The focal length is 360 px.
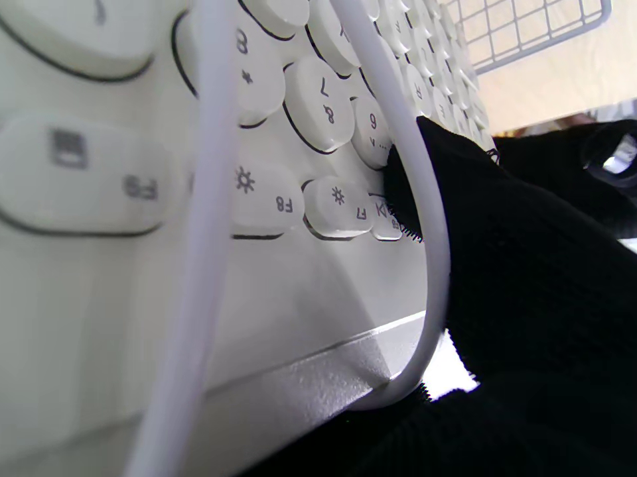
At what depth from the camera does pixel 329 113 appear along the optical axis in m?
0.091

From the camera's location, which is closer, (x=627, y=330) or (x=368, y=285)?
(x=627, y=330)

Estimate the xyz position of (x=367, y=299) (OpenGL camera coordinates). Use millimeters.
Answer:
(13, -16, -93)

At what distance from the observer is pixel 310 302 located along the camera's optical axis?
78mm

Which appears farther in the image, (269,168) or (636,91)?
(636,91)

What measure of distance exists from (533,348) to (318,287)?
4.2 centimetres

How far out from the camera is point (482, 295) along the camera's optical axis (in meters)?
0.066

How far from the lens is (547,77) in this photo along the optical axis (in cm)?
59.9

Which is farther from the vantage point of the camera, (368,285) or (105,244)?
(368,285)

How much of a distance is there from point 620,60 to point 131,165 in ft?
2.479

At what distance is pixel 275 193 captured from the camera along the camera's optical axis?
0.073 m

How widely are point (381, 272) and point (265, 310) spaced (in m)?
0.041

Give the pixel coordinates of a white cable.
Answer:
(405,158)

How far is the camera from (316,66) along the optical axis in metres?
0.090

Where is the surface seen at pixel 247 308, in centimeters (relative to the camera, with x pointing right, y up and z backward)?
(-1.3, -1.3, -6.6)

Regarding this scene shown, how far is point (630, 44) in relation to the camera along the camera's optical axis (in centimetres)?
50.4

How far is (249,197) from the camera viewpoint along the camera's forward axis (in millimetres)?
68

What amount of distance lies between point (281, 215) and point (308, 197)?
0.033ft
